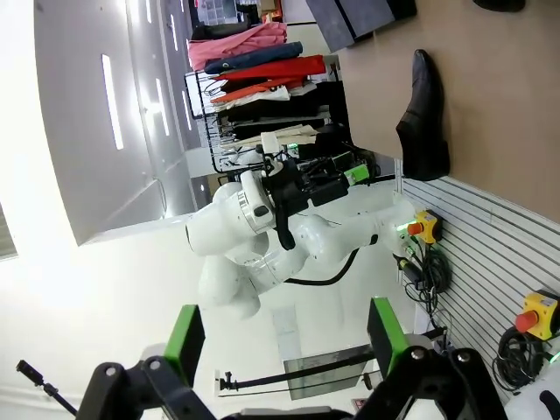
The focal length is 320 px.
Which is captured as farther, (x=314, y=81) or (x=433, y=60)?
(x=314, y=81)

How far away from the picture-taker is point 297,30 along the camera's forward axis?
210.2 cm

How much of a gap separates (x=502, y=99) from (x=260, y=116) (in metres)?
1.820

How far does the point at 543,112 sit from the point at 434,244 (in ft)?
2.313

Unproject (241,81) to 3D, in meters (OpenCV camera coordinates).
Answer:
(-0.264, -0.909, 2.034)

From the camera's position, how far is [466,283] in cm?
80.1

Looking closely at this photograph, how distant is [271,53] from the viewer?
1905 mm

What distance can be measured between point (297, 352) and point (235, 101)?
6.236ft

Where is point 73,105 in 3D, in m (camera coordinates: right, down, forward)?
(-1.629, -0.863, 2.037)

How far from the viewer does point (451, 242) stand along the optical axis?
0.854 metres

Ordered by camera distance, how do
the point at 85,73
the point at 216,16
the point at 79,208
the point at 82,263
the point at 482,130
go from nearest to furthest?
1. the point at 482,130
2. the point at 82,263
3. the point at 79,208
4. the point at 85,73
5. the point at 216,16

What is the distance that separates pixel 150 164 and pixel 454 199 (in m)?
3.818

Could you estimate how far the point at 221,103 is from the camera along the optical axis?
202.6 centimetres

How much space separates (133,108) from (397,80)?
3577 millimetres

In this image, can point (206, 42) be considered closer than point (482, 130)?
No

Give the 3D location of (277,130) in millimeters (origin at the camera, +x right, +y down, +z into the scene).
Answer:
(-13, -572, 2118)

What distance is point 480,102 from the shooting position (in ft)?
1.470

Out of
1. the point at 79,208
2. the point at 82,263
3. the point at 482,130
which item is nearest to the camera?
the point at 482,130

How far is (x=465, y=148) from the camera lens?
526 mm

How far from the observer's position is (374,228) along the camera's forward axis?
1018mm

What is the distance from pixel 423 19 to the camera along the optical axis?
0.521m

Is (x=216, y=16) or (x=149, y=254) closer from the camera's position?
(x=149, y=254)

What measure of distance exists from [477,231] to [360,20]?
61.3 cm
